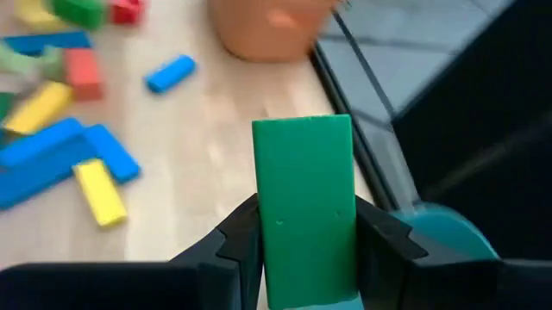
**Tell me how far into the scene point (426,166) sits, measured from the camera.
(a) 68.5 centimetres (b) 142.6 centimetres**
(b) 142.6 centimetres

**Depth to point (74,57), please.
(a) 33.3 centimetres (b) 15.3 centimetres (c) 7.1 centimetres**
(a) 33.3 centimetres

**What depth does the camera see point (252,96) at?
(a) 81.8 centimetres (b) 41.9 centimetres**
(b) 41.9 centimetres

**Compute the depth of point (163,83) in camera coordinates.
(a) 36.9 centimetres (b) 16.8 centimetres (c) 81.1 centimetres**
(a) 36.9 centimetres

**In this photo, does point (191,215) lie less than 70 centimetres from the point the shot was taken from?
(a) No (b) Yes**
(b) Yes

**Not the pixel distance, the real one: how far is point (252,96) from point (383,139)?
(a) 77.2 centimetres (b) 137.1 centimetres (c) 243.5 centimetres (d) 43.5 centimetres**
(b) 137.1 centimetres

